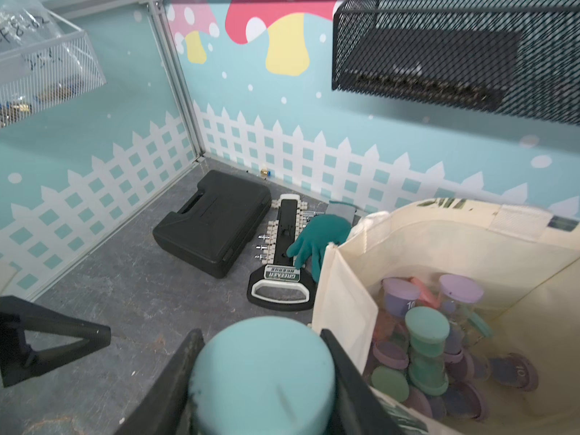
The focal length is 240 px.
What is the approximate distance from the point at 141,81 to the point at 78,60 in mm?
250

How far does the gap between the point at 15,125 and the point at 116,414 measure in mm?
533

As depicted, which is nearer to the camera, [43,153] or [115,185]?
[43,153]

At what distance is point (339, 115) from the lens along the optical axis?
1.737 ft

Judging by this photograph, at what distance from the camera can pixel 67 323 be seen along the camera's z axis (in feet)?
0.57

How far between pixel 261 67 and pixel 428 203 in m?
0.46

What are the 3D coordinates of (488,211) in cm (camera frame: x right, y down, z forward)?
(21.0, -0.7, 28.6)

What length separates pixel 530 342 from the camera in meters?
0.37

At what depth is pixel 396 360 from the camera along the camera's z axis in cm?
34.0

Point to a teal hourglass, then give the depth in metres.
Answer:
(261, 377), 0.073 metres

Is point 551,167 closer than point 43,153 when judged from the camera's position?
Yes

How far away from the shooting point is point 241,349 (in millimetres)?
79

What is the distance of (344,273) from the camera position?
0.24m

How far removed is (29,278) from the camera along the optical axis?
518mm

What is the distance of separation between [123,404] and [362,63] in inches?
22.43

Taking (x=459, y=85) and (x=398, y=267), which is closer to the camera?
(x=459, y=85)

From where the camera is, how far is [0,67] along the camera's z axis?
11.65 inches

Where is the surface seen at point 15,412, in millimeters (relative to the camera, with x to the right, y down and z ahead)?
(-443, 295, 352)
